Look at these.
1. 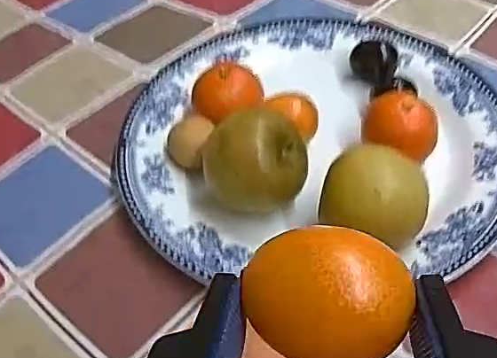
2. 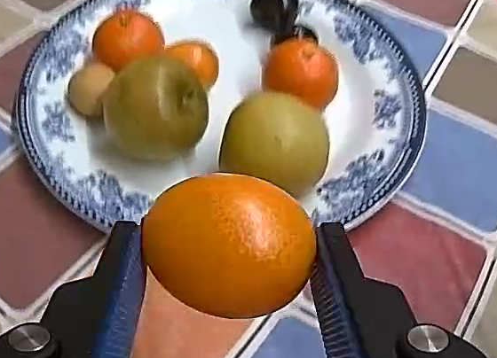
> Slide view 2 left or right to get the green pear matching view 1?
right
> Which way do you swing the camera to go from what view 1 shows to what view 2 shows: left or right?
right
